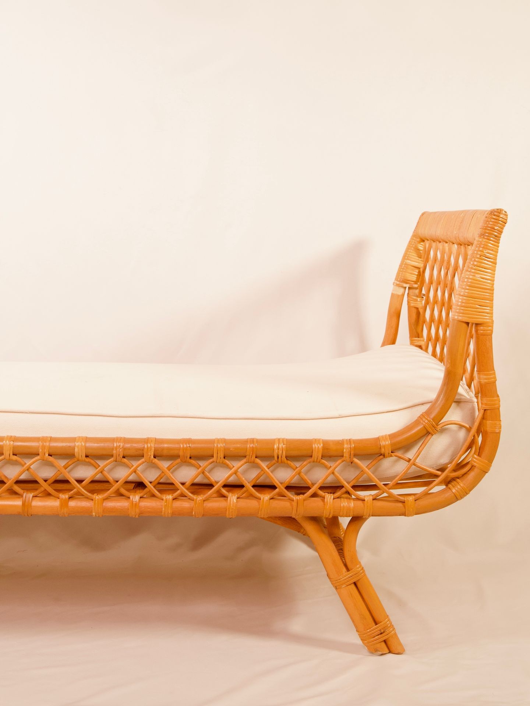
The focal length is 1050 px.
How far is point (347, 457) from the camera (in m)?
1.67
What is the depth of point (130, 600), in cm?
196.1
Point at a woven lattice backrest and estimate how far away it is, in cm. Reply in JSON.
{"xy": [444, 275], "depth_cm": 204.7}
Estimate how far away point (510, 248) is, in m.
2.32
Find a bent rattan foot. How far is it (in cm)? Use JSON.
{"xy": [353, 584], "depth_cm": 174.7}
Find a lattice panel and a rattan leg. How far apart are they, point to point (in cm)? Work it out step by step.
Lattice panel: pixel (441, 299), depth ≈ 205.9 cm
Rattan leg: pixel (343, 584), depth ≈ 173.9 cm
Difference in the image plane ≈ 53.3 cm
Depth difference = 205.9 − 173.9 = 32.0 cm
Distance = √(difference in the image plane² + depth difference²) = √(53.3² + 32.0²) = 62.2 cm
